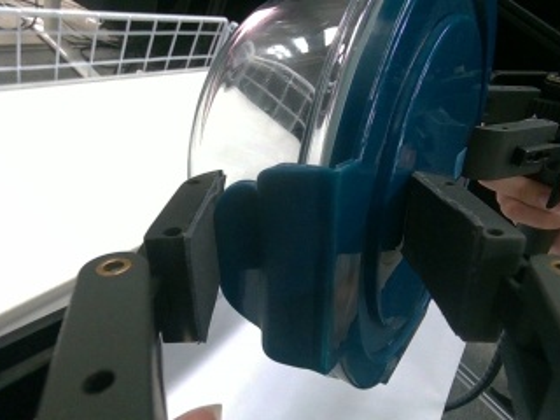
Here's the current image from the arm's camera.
From where this photo was taken, how far away is the surface at (258, 305) (millimeters)? Format: JSON
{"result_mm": 110}

Which is at less depth: the surface at (508, 356) or the surface at (473, 125)? Format: JSON
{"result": "surface at (508, 356)"}

Estimate the distance from the camera to the surface at (483, 263). (Unit: millimeters) Format: JSON
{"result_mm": 80}

What depth does the camera see the surface at (2, 399) at (millimeters)? Format: JSON
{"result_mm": 65}

Of the surface at (412, 77) and the surface at (112, 303), which lies nearer to the camera? Format: JSON
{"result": "surface at (112, 303)"}

Calculate the distance from the surface at (258, 305) to the surface at (473, 125). (Unit: millimeters) Format: JSON
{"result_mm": 126}

How far off is the surface at (508, 356) from the surface at (483, 263) (millimeters)? Format: JSON
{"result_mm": 19}

